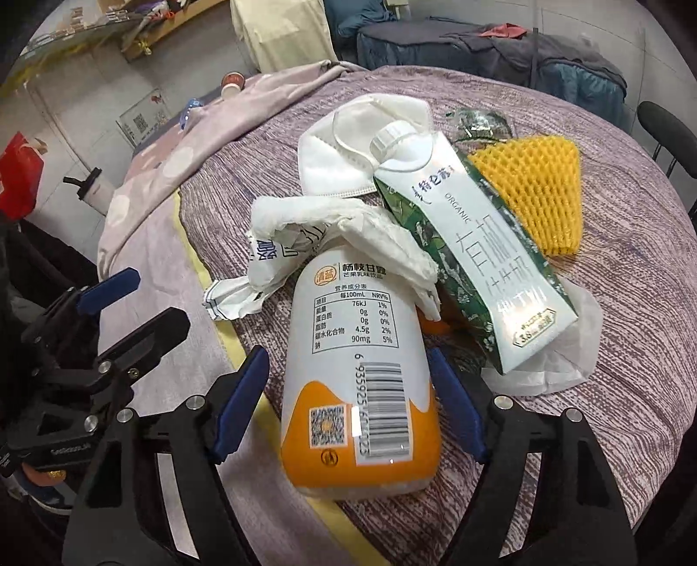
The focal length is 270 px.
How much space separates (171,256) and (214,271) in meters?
0.091

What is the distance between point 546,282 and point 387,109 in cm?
16.4

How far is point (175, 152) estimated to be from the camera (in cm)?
39.7

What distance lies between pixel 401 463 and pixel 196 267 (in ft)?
0.711

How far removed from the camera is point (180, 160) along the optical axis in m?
0.384

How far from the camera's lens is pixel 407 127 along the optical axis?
0.394 ft

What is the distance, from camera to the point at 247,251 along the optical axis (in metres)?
0.187

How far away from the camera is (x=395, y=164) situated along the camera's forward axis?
0.122 metres

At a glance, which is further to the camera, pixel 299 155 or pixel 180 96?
pixel 180 96

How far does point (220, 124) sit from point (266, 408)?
0.502 meters

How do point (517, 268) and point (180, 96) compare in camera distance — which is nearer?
point (517, 268)

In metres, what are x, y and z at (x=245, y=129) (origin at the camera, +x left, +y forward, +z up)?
(0.195, 0.415, 0.284)

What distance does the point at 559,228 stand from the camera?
5.18 inches

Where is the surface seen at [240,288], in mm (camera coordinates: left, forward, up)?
(67, 153, -5)

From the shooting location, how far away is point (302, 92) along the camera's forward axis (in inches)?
17.62

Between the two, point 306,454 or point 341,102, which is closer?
point 306,454

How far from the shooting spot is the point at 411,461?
0.065 m

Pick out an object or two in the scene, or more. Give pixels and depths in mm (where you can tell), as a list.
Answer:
- crumpled white wrapper [305,244]: 143 mm
- yellow foam net [536,192]
- white face mask [362,144]: 192 mm
